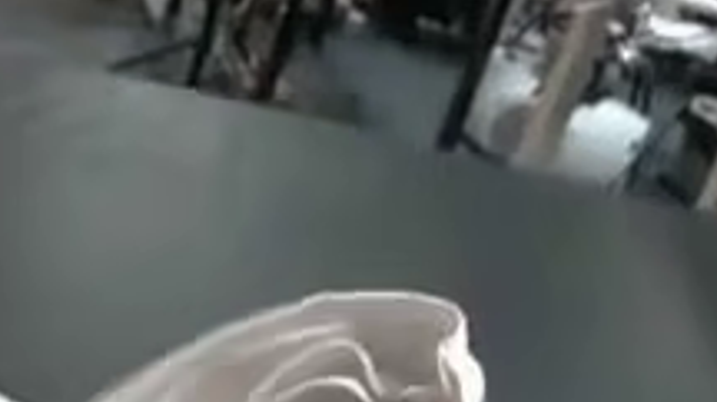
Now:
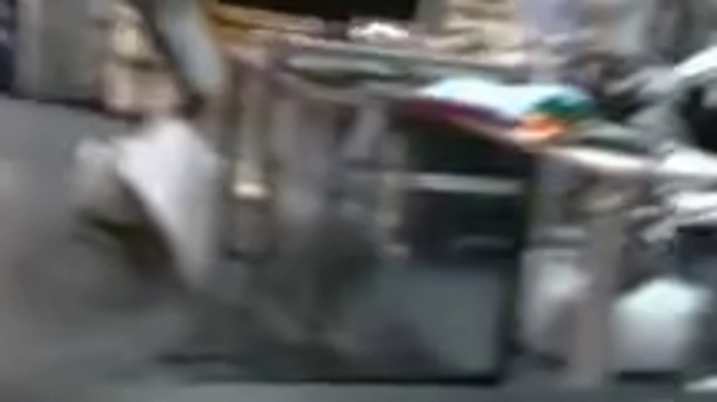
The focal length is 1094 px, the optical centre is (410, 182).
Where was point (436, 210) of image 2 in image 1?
out of view
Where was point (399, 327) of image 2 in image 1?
[352, 95]
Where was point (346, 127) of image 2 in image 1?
out of view
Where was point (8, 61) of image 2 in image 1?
out of view
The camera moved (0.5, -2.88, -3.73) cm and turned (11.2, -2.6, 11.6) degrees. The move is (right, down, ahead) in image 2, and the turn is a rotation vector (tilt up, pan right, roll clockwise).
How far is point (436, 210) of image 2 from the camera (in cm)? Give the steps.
Same point in image 1: out of view, so can't triangulate
Depth by eye ~ 434.1 cm
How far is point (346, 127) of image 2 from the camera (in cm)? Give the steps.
Same point in image 1: out of view, so can't triangulate
Depth by eye ~ 263.3 cm
